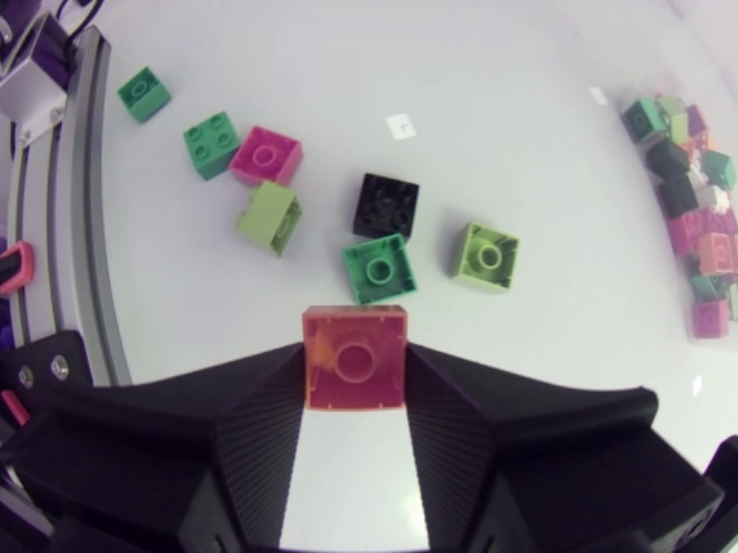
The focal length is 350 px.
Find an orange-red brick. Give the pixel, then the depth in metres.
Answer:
(354, 370), 0.099 metres

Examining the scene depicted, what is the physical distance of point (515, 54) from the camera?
23.3cm

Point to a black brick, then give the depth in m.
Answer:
[386,203], 0.186 m

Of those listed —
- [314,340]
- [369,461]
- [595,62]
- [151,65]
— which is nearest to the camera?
[314,340]

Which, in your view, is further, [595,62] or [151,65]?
[595,62]

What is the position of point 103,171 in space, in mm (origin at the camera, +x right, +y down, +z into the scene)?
(-199, -77, 198)

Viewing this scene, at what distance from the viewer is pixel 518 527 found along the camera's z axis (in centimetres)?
3.1

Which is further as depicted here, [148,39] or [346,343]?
[148,39]

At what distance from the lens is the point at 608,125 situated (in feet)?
0.754

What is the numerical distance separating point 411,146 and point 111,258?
0.215 meters

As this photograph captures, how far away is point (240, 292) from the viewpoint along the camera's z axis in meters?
0.193

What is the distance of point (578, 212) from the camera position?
8.43 inches

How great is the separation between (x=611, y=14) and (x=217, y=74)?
462 mm

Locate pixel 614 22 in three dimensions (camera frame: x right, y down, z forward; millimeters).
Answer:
(308, -306, 262)

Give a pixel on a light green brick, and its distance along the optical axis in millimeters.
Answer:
(486, 255), 189 millimeters

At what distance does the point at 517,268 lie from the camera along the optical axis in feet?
0.673

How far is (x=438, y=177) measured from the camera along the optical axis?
0.210m

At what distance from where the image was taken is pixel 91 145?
0.613 ft

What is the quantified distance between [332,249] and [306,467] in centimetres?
13.0

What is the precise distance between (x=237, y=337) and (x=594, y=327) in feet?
0.754
